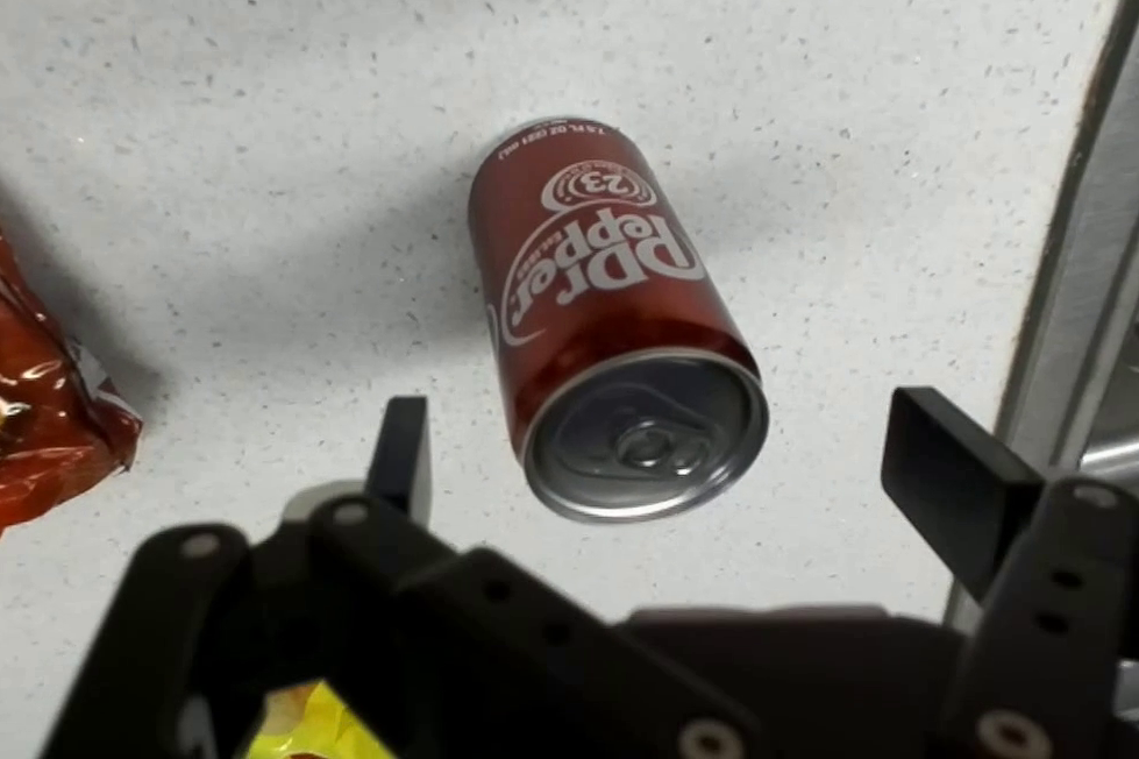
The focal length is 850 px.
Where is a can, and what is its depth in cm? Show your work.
Position in the image: (638, 417)
Edges: (493, 346), (714, 289)
Size in the image = sqrt((714 - 493)^2 + (346 - 289)^2) = 228 px
Actual size ≈ 5.1 cm
Depth = focal length * actual size / size in the image = 850 * 5.1 / 228 = 19.0 cm
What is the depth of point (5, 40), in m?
0.212
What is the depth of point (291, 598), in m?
0.112
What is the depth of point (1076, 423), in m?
0.362
